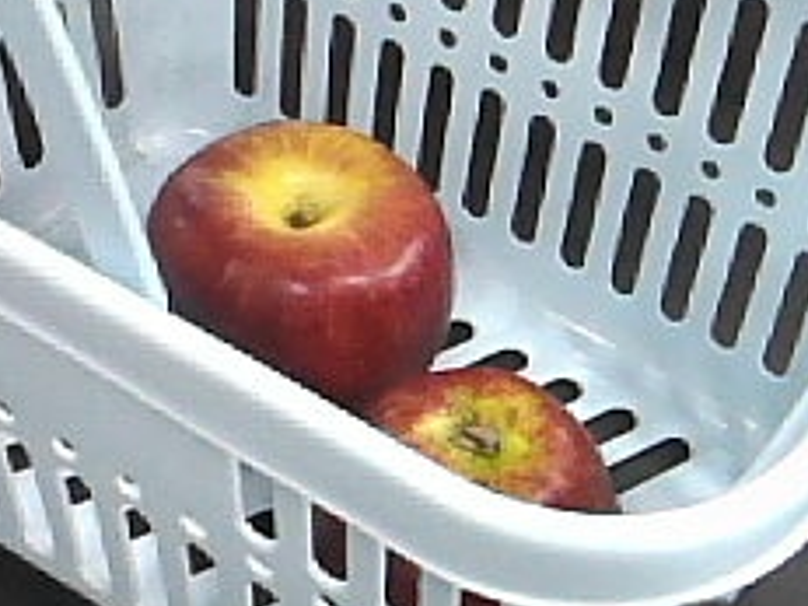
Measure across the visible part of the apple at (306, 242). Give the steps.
Real size ~ 7.3 cm
Edges: (177, 170), (445, 321)
Size in pixels = sqrt((445 - 177)**2 + (321 - 170)**2) = 308 px
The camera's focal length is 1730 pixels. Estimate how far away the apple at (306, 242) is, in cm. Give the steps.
Distance = focal length * real size / size in pixels = 1730 * 7.3 / 308 = 41.0 cm
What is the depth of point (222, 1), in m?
0.489
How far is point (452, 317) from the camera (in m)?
0.481
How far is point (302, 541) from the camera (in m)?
0.322
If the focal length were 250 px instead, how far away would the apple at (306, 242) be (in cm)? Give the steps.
Distance = focal length * real size / size in pixels = 250 * 7.3 / 308 = 5.9 cm
